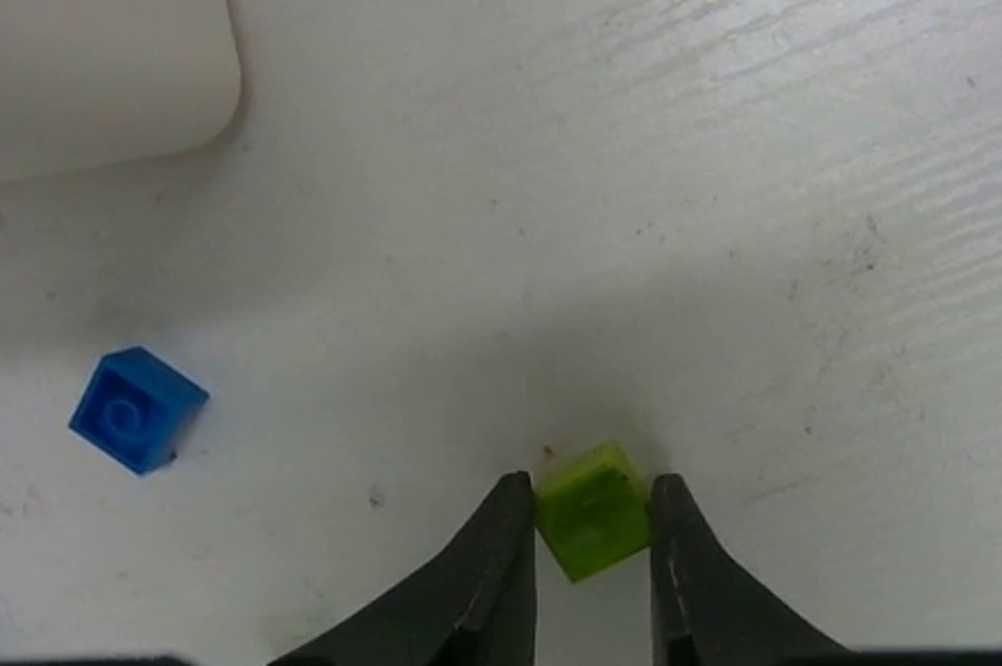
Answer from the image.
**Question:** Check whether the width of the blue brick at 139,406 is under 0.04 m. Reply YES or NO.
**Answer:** YES

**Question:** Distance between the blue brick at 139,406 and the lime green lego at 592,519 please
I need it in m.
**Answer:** ~0.080 m

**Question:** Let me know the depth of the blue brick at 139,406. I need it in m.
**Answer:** ~0.152 m

